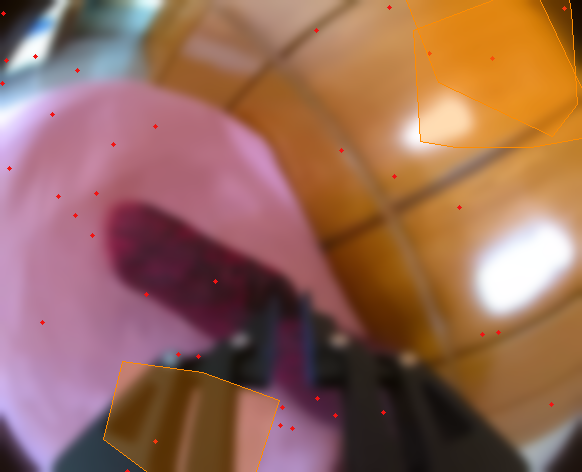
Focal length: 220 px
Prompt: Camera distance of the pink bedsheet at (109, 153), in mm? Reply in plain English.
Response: It's 180 millimetres away.

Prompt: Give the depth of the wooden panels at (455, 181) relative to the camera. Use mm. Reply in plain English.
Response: About 284 millimetres from the camera.

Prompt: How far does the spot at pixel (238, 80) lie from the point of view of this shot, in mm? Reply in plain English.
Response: I'd estimate 423 millimetres.

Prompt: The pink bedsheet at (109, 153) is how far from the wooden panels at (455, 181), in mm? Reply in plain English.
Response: They're about 490 millimetres apart.

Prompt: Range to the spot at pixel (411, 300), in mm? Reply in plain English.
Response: Around 406 millimetres.

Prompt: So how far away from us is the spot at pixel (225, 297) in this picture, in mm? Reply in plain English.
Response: That's 117 millimetres.

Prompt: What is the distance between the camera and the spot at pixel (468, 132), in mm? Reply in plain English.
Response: Around 240 millimetres.

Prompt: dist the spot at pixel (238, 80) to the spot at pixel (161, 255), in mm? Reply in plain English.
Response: Straight line: 507 millimetres.

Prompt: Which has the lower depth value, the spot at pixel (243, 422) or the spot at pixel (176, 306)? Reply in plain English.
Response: That's the spot at pixel (176, 306).

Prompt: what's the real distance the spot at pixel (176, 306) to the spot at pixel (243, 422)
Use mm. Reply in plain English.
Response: Estimated: 161 millimetres.

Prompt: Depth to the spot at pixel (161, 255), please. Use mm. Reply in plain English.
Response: I'd estimate 108 millimetres.

